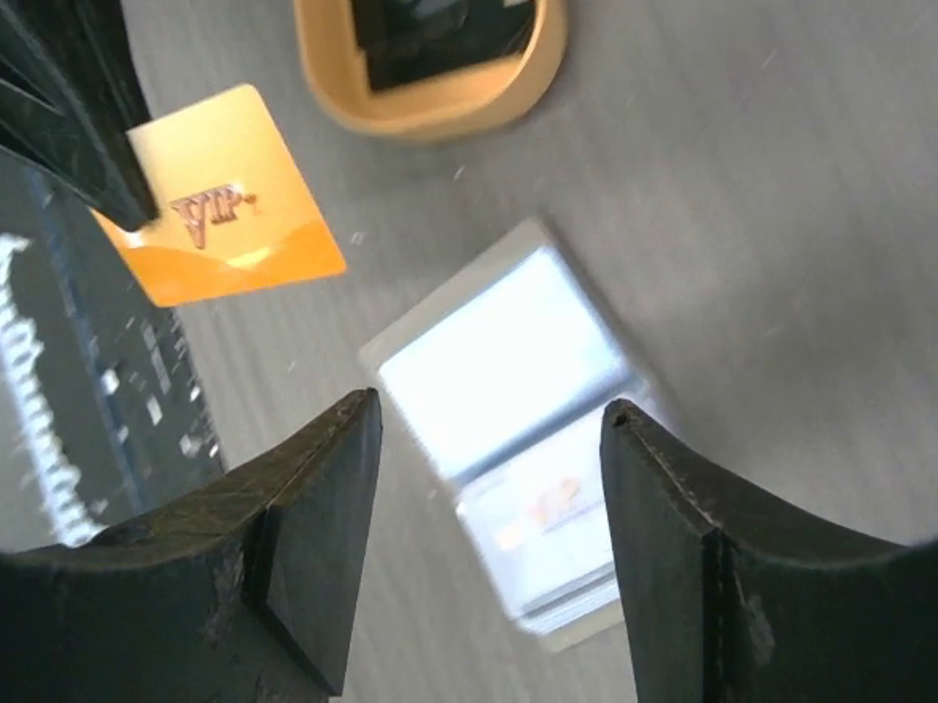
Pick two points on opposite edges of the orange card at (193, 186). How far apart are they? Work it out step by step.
Physical size: about 5.2 cm
Edge pixels: (160, 119), (246, 290)
Size in pixels = sqrt((246 - 160)^2 + (290 - 119)^2) = 191 px
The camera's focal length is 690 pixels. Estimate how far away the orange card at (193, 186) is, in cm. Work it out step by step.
Depth = focal length * physical size / size in pixels = 690 * 5.2 / 191 = 18.8 cm
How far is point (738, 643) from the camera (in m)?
0.067
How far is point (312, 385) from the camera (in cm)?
33.4
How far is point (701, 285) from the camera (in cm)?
27.1
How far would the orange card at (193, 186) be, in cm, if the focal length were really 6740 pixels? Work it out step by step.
Depth = focal length * physical size / size in pixels = 6740 * 5.2 / 191 = 183.5 cm
